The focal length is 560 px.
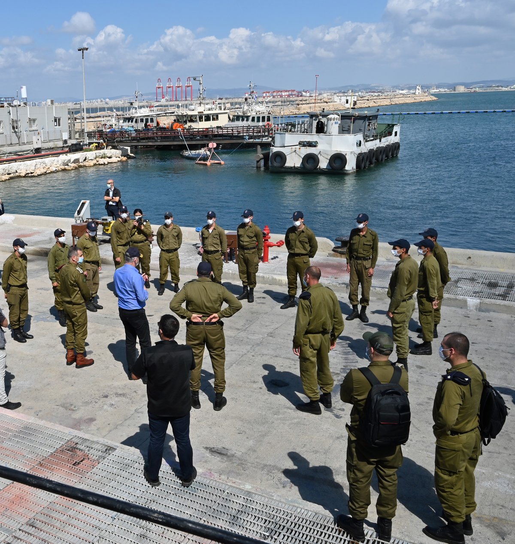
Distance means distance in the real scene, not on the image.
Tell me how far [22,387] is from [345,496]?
4.14 meters

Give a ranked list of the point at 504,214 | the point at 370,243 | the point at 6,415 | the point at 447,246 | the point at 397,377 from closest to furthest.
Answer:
the point at 397,377 < the point at 6,415 < the point at 370,243 < the point at 447,246 < the point at 504,214

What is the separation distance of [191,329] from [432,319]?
11.3ft

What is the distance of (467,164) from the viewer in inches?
1887

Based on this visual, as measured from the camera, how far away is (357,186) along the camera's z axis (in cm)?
3828

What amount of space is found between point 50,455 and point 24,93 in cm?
5723

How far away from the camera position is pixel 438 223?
88.9ft

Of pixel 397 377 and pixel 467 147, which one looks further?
pixel 467 147

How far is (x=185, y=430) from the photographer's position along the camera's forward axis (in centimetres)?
443

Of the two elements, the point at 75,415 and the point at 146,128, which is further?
the point at 146,128

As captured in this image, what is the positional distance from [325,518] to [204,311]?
2.47m

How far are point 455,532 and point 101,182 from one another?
4238 cm

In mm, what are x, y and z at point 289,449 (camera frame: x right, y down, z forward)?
(305, 1695, 5383)

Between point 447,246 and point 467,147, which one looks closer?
point 447,246

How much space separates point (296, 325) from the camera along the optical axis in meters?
5.95

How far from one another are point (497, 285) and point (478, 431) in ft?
21.4

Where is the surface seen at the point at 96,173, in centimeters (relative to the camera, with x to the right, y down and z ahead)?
(-1376, -845, 4831)

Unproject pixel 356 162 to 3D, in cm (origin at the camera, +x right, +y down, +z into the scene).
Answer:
(727, -801, 4131)

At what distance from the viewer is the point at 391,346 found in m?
4.04

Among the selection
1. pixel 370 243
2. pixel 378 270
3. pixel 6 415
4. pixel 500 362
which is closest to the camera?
pixel 6 415

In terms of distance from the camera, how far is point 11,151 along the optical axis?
48.2m

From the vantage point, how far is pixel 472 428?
161 inches

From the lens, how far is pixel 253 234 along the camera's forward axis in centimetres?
979
